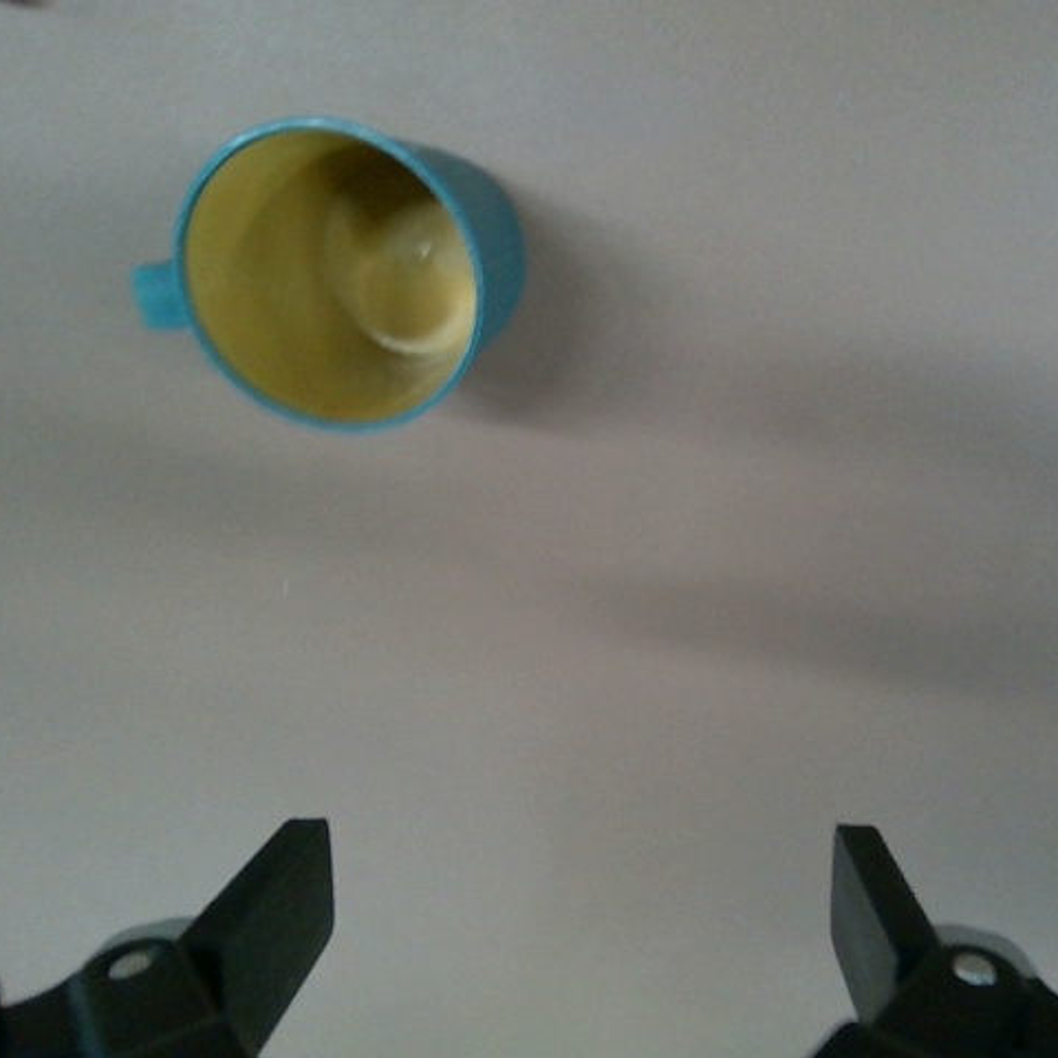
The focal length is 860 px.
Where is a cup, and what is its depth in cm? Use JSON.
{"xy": [344, 265], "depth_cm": 32.0}
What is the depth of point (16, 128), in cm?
30.5
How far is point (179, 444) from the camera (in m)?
0.348
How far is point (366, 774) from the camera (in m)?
0.407
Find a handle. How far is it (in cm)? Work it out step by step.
Pixel: (159, 292)
Edge pixels: (149, 262), (169, 330)
Size in the image = √((169 − 149)² + (330 − 262)²) = 71 px
True size ≈ 2.0 cm
Depth = focal length × true size / size in the image = 860 × 2.0 / 71 = 24.2 cm
